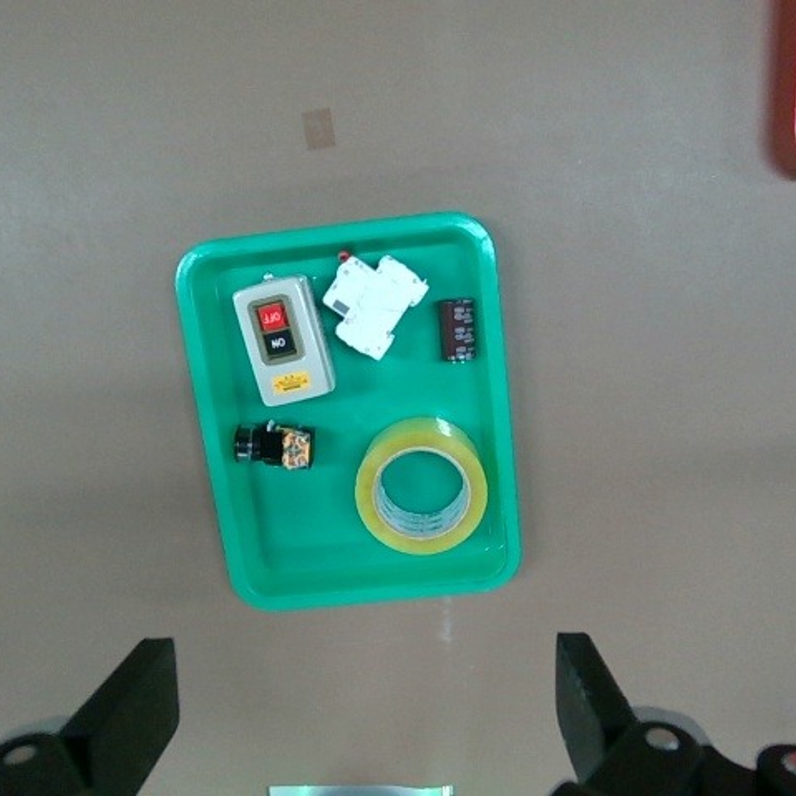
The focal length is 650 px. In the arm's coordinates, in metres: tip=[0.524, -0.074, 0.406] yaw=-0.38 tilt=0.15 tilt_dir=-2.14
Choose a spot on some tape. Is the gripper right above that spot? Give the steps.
Tape: pixel (422, 438)
Where the gripper would land: (411, 366)
Gap right in the image ≈ 0.010 m
Gap up in the image ≈ -0.051 m
Image right, in the arm's axes = (cos(yaw), sin(yaw)) = (cos(-0.38), sin(-0.38)) = (0.929, -0.371)
Image up, in the arm's axes = (-sin(yaw), cos(yaw)) = (0.371, 0.929)
Move = gap right · image right + gap up · image up = 0.010 · (0.929, -0.371) + (-0.051) · (0.371, 0.929) = (-0.010, -0.051) m
Target = tip + move = (0.524, -0.074) + (-0.010, -0.051) = (0.514, -0.125) m
Length of the move = √((-0.010)² + (-0.051)²) = 0.052 m
Lined up (within 0.02 m)? 0.052 ≥ 0.02, so no
